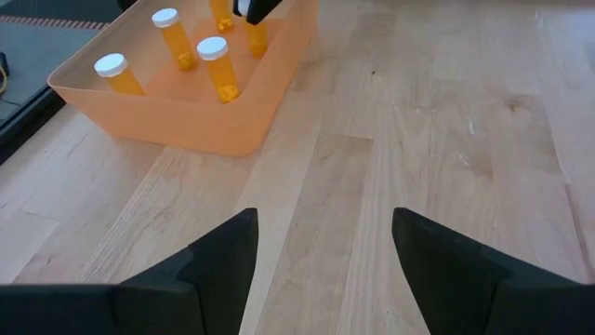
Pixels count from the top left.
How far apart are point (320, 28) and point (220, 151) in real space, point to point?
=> About 21.5 centimeters.
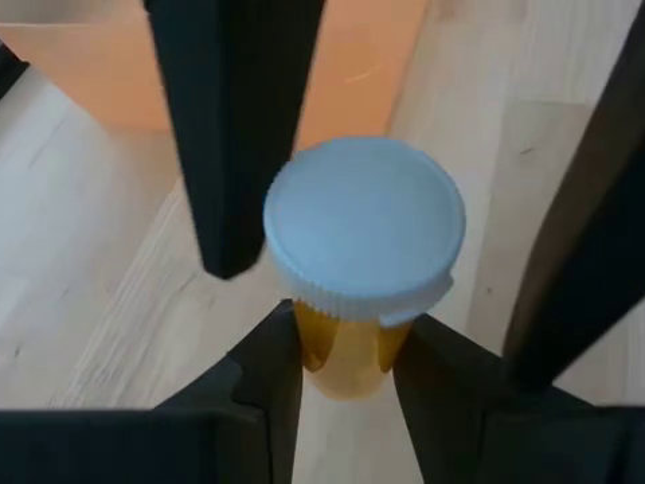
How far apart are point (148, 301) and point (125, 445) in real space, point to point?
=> About 15.2 centimeters.
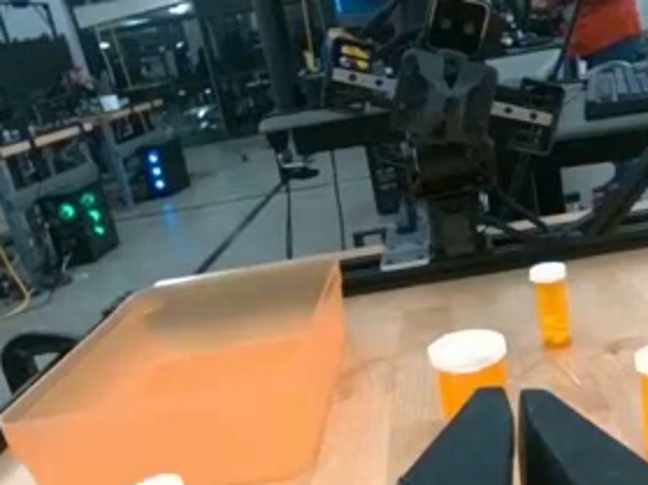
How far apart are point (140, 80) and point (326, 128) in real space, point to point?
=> About 422.7 centimeters.
